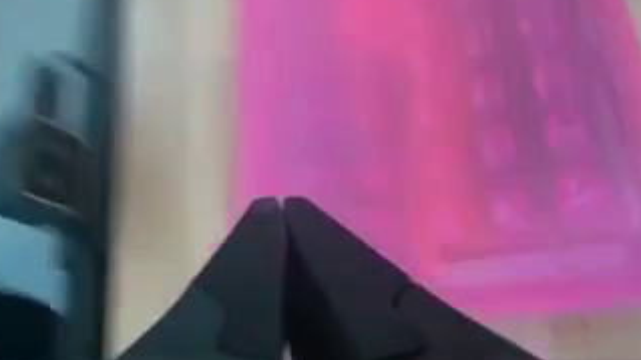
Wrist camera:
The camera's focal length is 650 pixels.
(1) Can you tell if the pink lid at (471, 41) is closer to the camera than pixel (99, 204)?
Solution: yes
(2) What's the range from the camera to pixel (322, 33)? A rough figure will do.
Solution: 291 mm
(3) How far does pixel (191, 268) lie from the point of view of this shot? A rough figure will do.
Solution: 287 mm
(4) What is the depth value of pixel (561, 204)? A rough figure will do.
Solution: 226 mm
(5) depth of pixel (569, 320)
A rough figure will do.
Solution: 218 mm
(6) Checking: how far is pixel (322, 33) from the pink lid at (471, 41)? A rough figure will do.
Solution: 67 mm
